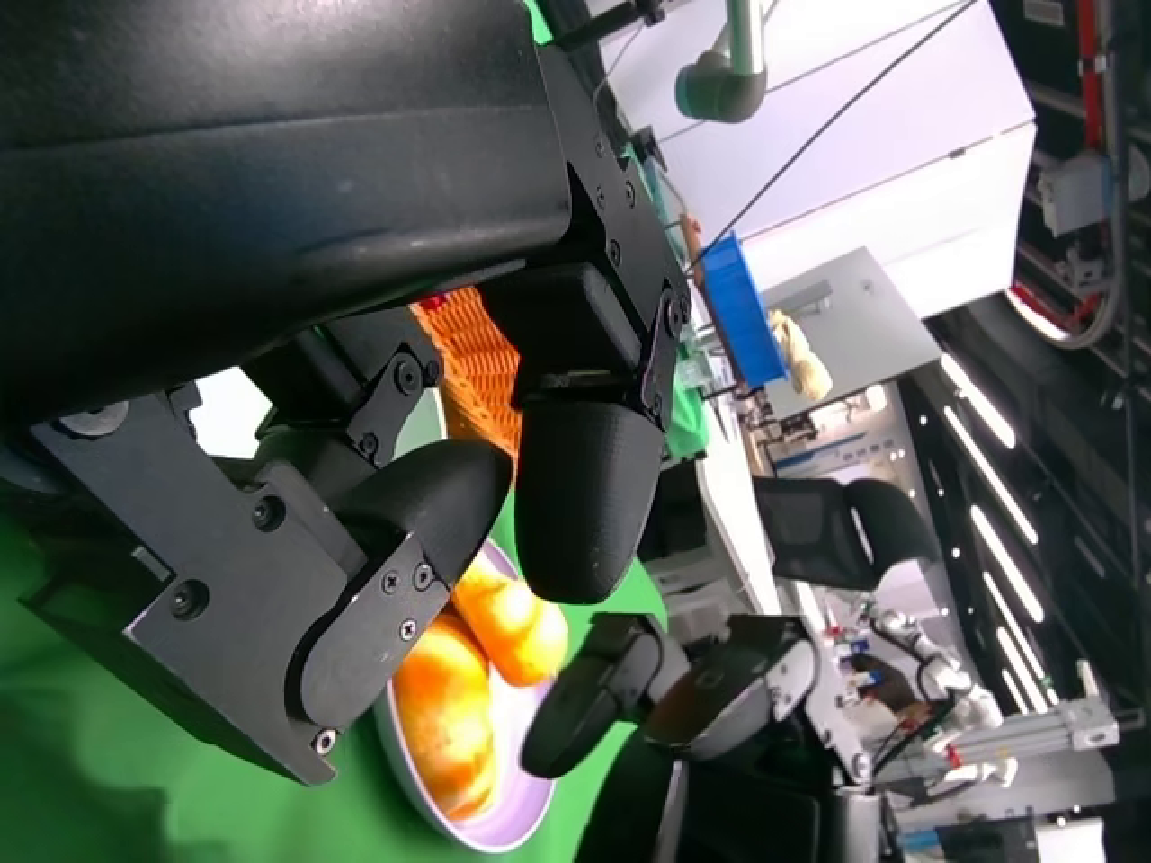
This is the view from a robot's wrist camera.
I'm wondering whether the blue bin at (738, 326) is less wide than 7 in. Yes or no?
yes
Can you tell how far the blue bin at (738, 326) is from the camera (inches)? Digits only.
46.4
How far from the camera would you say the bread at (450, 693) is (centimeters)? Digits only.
37.3
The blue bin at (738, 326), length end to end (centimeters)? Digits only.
25.7
